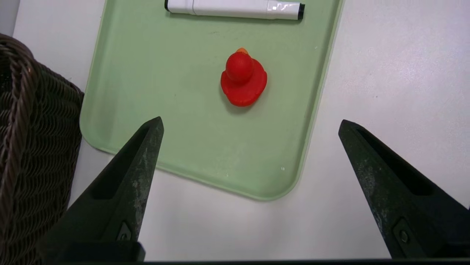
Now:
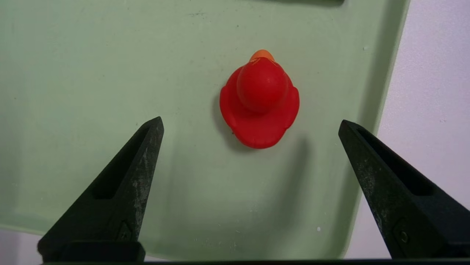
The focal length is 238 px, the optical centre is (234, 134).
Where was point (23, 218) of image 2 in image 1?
[112, 148]
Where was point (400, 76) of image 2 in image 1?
[340, 66]
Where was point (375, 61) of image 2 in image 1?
[322, 56]
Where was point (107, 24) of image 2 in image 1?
[166, 40]
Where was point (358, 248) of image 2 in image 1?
[312, 186]
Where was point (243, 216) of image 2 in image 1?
[234, 156]
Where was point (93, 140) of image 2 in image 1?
[152, 105]
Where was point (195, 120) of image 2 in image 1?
[209, 94]
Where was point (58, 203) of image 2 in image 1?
hidden
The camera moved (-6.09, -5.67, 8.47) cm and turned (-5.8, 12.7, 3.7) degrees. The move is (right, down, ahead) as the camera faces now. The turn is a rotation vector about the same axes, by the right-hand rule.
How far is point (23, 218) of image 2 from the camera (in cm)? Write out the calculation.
Match in image 1: (112, 148)
Lens distortion: small
Corrected for the turn = (112, 148) rotated by (5.8, -12.7, -3.7) degrees = (37, 135)
Shift in y = 135 - 218 = -83 px
Pixels from centre = 135 - 134 = 1 px
Depth = (focal length × move down - pixels from centre × move ahead) / shift = (238 × (-5.67) - 1 × 8.47) / (-83) = (-1349.46 - 8.47) / (-83) = -1357.93 / (-83) = 16.4 cm
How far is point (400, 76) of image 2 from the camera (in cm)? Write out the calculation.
Match in image 1: (340, 66)
Lens distortion: small
Corrected for the turn = (340, 66) rotated by (5.8, -12.7, -3.7) degrees = (279, 40)
Shift in x = 279 - 400 = -121 px
Pixels from centre = 279 - 234 = 45 px
Depth = (focal length × move right - pixels from centre × move ahead) / shift = (238 × (-6.09) - 45 × 8.47) / (-121) = (-1449.42 - 381.15) / (-121) = -1830.57 / (-121) = 15.1 cm
